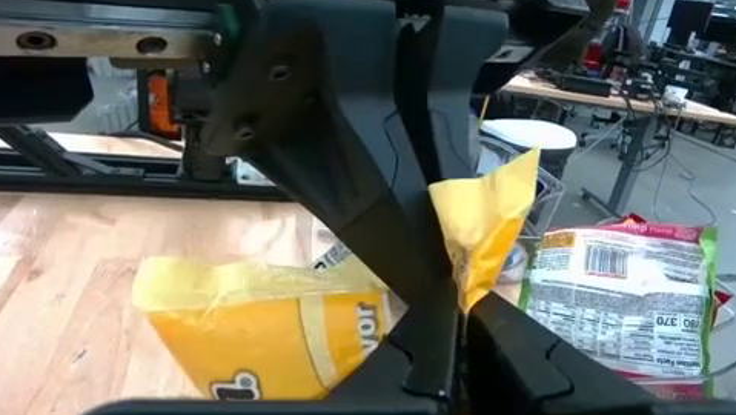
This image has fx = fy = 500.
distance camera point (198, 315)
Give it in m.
About 0.120 m from the camera.

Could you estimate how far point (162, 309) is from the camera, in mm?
120 mm from the camera.

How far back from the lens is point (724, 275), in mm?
Roughly 2408 mm.

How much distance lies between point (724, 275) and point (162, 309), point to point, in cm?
It comes to 298.5 cm.

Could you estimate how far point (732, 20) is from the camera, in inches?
The camera is 172.0 in from point (732, 20).

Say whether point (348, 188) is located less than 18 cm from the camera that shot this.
Yep

